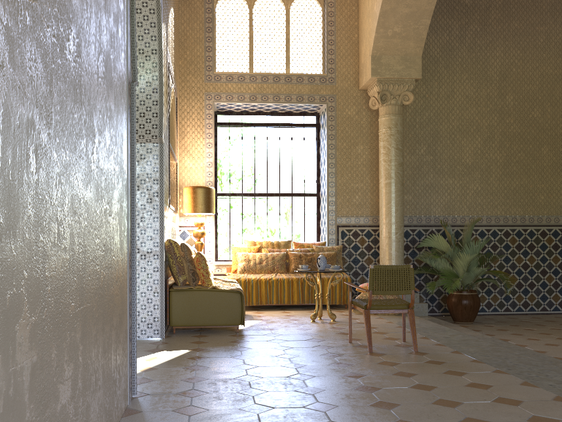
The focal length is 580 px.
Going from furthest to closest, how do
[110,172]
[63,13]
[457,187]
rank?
[457,187] > [110,172] > [63,13]

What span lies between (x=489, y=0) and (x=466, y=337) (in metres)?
9.89

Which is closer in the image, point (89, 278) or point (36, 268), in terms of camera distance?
point (36, 268)

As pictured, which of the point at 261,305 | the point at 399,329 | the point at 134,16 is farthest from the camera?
the point at 261,305

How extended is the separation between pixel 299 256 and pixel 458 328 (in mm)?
3982

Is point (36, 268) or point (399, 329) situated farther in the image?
point (399, 329)

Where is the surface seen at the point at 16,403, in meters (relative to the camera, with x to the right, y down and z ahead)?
(-1.07, 0.78, 2.27)

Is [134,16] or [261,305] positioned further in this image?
[261,305]

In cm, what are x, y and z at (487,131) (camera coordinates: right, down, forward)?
(528, -203, 1517)

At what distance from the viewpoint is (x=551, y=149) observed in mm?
15350

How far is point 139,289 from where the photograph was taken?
904 centimetres

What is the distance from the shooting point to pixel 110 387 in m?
4.39

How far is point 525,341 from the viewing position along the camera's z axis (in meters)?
11.0

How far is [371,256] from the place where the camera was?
14632 millimetres

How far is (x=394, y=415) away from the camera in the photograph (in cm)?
504

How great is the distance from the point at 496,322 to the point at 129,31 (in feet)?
36.5

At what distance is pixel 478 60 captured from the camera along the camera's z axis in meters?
15.2

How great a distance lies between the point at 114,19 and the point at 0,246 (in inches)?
125

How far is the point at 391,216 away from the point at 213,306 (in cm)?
586

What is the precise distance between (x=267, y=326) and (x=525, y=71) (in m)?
9.95

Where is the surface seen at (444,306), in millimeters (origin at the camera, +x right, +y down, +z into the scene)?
(4159, 2445, 14788)

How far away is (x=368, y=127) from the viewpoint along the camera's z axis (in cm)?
1481

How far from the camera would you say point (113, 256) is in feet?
15.1
